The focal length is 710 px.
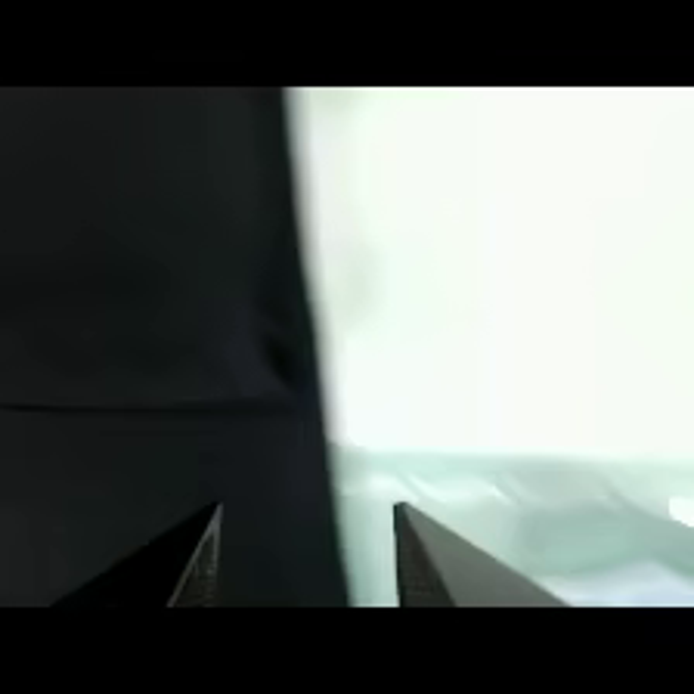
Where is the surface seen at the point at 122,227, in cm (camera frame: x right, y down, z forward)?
(-6.9, -6.1, 27.2)

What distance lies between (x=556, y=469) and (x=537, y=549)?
1.56 inches

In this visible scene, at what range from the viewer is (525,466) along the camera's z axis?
0.890 feet

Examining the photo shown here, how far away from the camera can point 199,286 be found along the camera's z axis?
274 millimetres

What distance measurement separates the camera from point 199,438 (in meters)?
0.308

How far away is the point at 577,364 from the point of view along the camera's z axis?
0.245m

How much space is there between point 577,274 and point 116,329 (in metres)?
0.179

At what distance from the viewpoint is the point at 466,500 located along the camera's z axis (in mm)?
287

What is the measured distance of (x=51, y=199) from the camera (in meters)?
0.276

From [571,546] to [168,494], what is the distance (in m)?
0.175

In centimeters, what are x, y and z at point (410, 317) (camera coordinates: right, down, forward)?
(3.9, -2.5, 25.6)

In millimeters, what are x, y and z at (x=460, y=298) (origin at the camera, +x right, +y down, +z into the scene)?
(55, -30, 246)

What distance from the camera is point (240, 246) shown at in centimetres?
26.1

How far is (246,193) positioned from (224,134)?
0.068 ft

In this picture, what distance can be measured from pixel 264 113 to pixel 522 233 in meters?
0.093

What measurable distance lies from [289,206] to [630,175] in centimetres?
10.8

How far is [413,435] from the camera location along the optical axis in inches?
11.05

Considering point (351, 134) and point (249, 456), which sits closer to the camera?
point (351, 134)

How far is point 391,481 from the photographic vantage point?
29.4cm

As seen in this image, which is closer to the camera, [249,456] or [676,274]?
[676,274]
